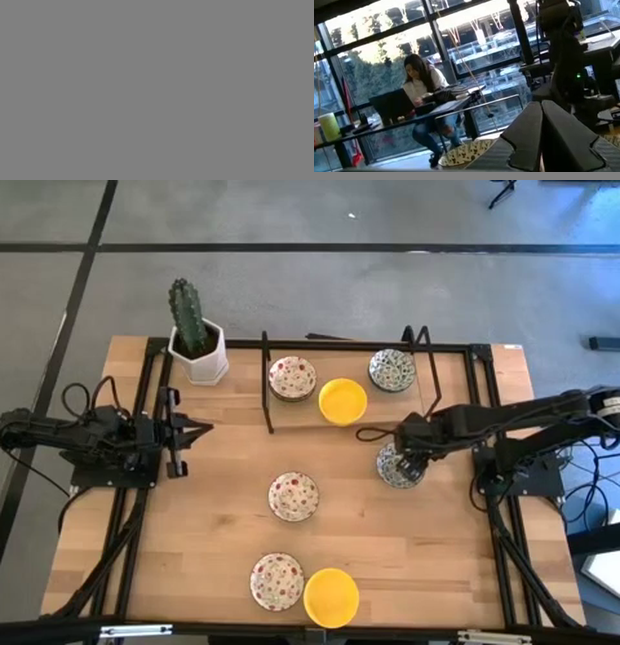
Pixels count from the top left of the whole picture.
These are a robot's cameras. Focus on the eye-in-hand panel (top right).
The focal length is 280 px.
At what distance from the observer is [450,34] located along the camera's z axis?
3.503m

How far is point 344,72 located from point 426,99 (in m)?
1.902

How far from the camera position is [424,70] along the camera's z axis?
318.4cm

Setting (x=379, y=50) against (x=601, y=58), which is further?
(x=379, y=50)

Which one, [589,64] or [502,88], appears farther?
[502,88]

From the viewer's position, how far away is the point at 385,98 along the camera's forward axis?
2.691 meters

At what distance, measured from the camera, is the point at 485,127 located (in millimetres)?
3346

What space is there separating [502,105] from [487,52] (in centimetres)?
65.1

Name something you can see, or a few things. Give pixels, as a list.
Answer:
- person [421,91]

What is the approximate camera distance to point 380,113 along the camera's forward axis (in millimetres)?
2681

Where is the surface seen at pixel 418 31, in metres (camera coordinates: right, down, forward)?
(-0.585, -0.677, 3.614)

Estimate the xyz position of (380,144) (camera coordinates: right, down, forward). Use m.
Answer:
(-1.069, 0.729, 3.863)

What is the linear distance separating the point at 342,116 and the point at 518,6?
11.151 feet

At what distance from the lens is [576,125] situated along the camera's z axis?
78 millimetres

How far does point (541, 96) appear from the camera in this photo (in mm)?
523

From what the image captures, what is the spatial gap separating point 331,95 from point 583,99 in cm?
409.9

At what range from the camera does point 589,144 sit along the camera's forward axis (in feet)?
0.216

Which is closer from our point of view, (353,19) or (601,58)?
(601,58)
